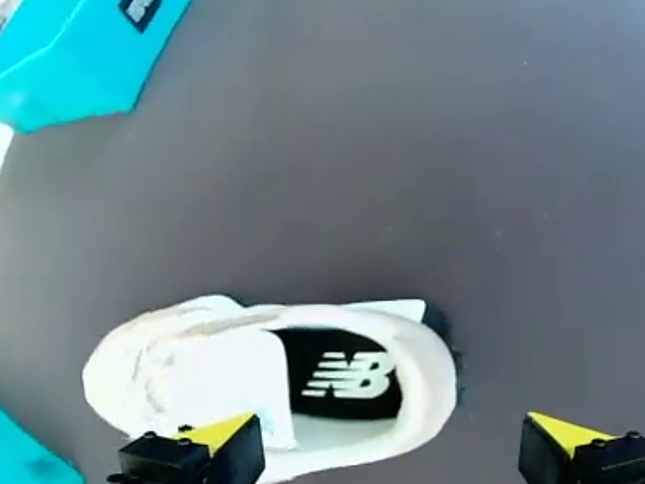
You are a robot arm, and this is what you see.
Pixel x=585, y=156 or pixel x=467, y=57: which one is farther away from the camera?
A) pixel x=467, y=57 B) pixel x=585, y=156
Answer: A
Tell me: pixel x=584, y=341 or pixel x=546, y=70, which is nearer the camera?
A) pixel x=584, y=341 B) pixel x=546, y=70
Answer: A
How far away from the viewer does pixel x=503, y=197 sit?
A) 0.026 m B) 0.255 m C) 0.119 m D) 0.055 m
Answer: B
I want to know how far pixel x=467, y=57 is from pixel x=585, y=156.
A) 0.141 m B) 0.093 m
Answer: A
Camera distance of pixel x=349, y=192?
A) 0.140 m B) 0.278 m
Answer: B
Is pixel x=469, y=57 less than 0.5 m from the camera?
A) Yes B) No
Answer: A
